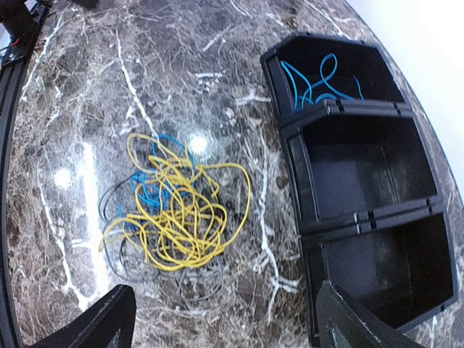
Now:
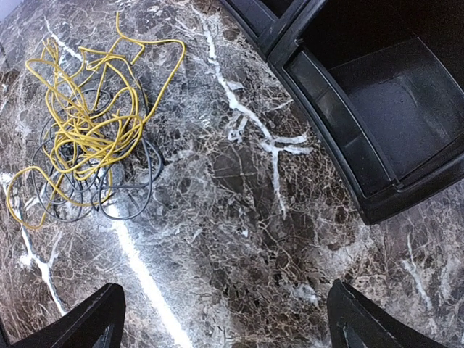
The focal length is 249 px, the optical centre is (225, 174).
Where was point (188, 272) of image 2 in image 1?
[202, 338]
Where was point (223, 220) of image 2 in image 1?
[234, 316]
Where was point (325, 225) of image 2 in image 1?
[287, 334]
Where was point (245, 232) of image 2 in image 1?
[243, 326]
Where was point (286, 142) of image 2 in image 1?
[285, 282]
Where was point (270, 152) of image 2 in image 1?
[274, 286]
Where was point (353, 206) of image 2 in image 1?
[306, 328]
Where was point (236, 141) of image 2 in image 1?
[257, 272]
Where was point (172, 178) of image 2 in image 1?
[210, 281]
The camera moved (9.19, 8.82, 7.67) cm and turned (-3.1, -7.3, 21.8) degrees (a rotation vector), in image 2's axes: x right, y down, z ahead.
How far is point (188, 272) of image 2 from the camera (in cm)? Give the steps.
In image 1: (202, 338)
Lens distortion: too large to triangulate
Estimated depth ≈ 15.2 cm
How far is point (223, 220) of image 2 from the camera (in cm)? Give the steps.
In image 1: (234, 316)
Lens distortion: too large to triangulate
Estimated depth ≈ 15.7 cm
